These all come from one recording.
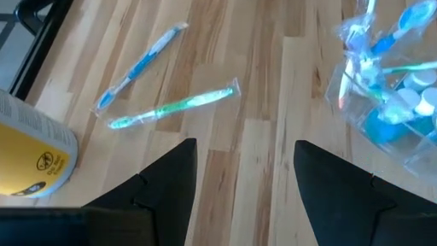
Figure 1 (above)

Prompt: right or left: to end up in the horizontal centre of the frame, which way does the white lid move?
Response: left

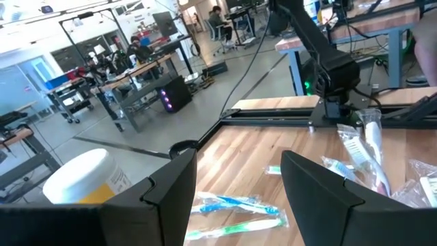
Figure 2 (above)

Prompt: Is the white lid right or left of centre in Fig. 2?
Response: left

